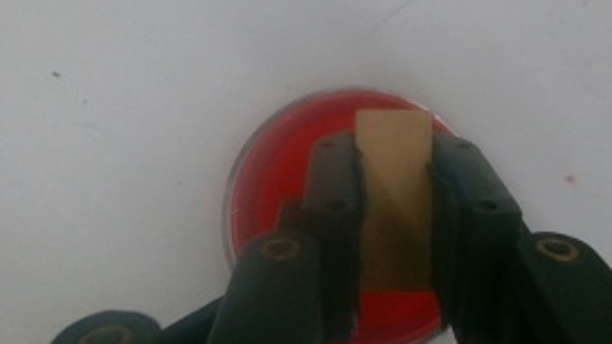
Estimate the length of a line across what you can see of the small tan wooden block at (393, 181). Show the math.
Physical size ≈ 3.6 cm
Edges: (393, 111), (393, 288)
Apparent size = 288 - 111 = 177 px
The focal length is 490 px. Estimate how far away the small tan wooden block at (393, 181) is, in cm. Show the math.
Depth = focal length × physical size / apparent size = 490 × 3.6 / 177 = 10.0 cm
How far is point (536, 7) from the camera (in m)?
0.18
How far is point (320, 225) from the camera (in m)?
0.08
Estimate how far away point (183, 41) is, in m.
0.16
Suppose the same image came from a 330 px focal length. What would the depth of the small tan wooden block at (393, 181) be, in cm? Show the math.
Depth = focal length × physical size / apparent size = 330 × 3.6 / 177 = 6.7 cm
